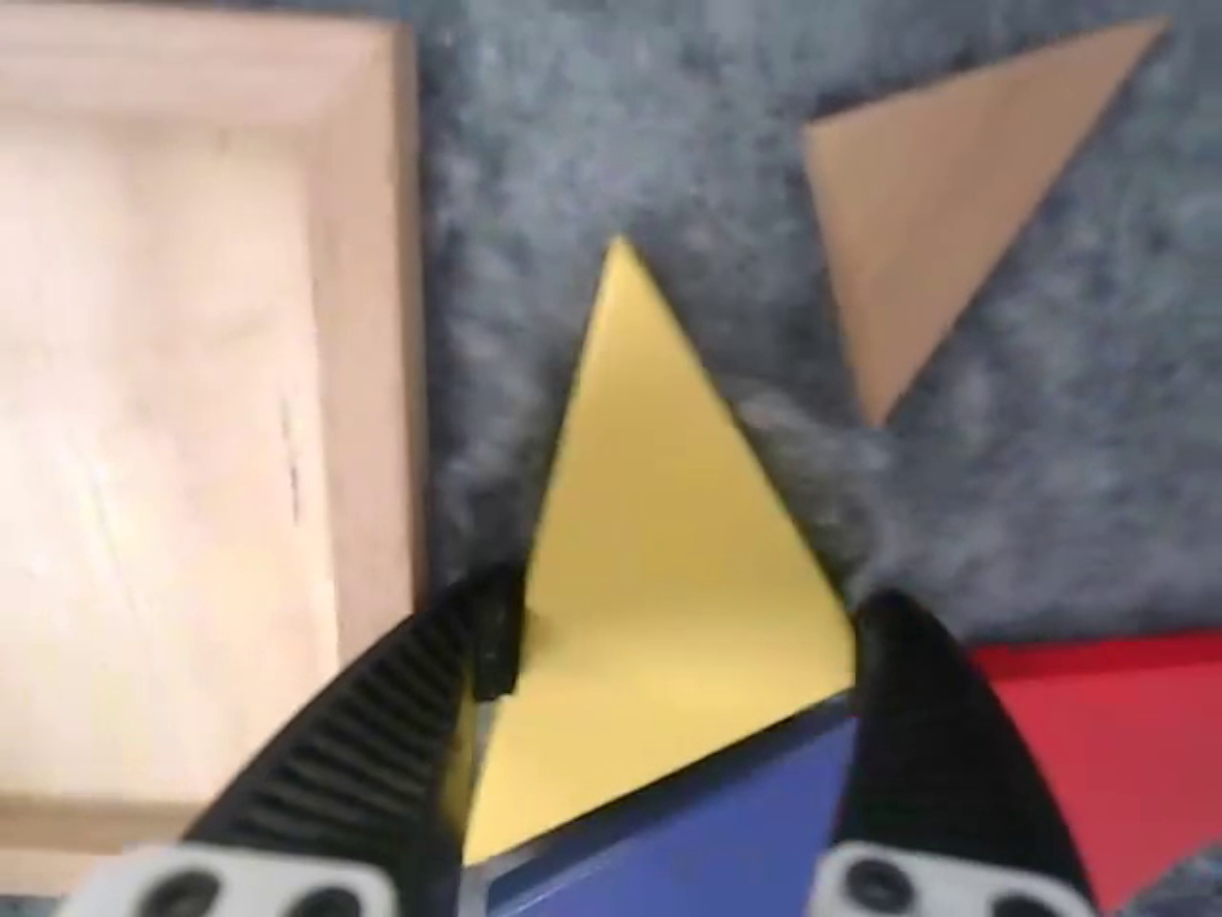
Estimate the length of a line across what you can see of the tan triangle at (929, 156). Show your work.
Real size ≈ 2.1 cm
Edges: (860, 107), (1023, 224)
Size in pixels = √((1023 - 860)² + (224 - 107)²) = 201 px
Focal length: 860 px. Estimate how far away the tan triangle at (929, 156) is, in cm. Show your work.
Depth = focal length · real size / size in pixels = 860 · 2.1 / 201 = 9.0 cm
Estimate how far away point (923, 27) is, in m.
0.090
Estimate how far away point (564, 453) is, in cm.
10.4
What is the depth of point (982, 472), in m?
0.110
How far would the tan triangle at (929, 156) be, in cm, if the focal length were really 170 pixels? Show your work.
Depth = focal length · real size / size in pixels = 170 · 2.1 / 201 = 1.8 cm
